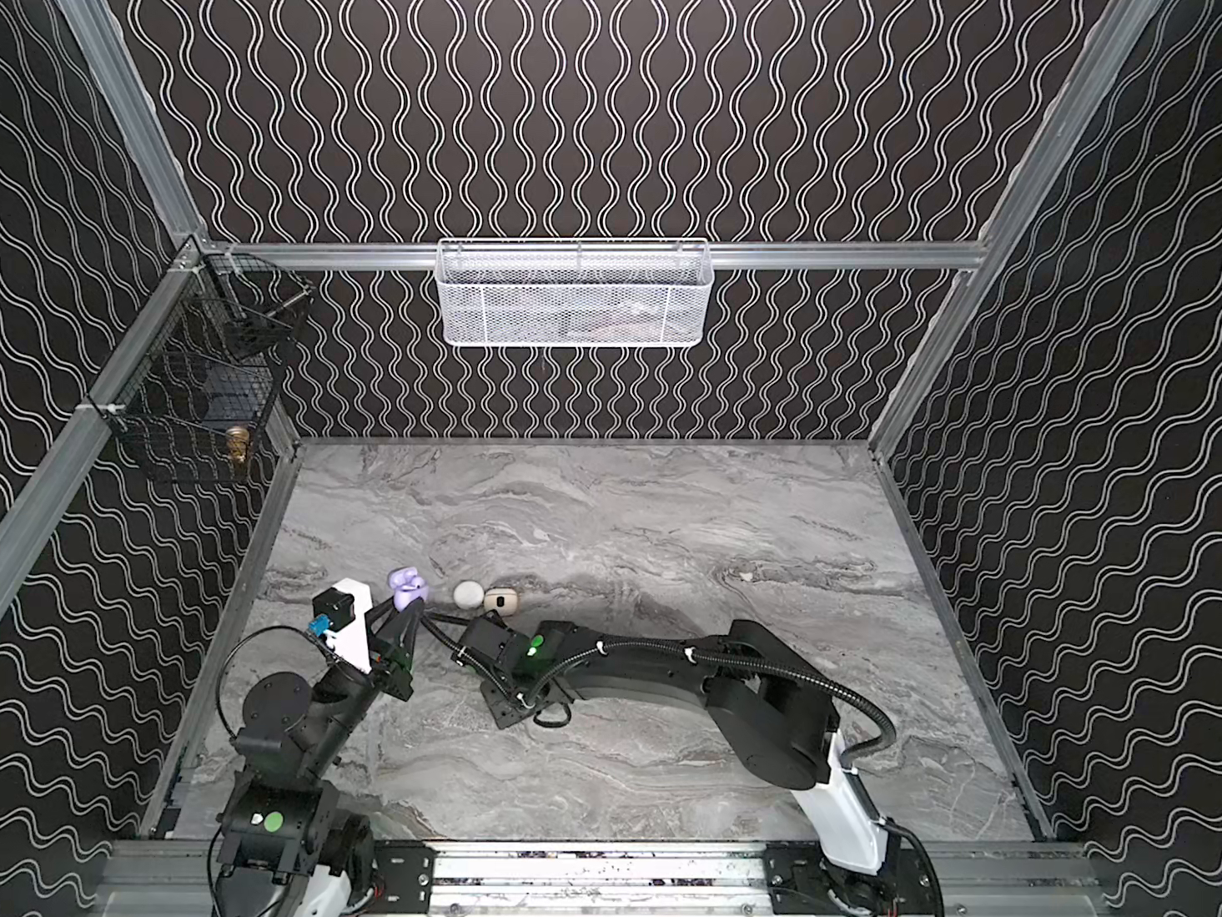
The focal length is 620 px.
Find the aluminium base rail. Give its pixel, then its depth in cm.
(143, 879), 77.7 cm
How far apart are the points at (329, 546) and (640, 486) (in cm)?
56.7
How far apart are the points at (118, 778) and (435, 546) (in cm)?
53.2
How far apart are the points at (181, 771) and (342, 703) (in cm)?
44.9
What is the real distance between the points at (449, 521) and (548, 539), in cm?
18.3
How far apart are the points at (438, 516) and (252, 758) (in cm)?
62.9
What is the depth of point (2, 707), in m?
0.62
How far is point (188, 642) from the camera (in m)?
0.94
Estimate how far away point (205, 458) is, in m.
0.97
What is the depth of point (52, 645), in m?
0.69
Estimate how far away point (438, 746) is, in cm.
86.8
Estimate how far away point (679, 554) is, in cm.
106.8
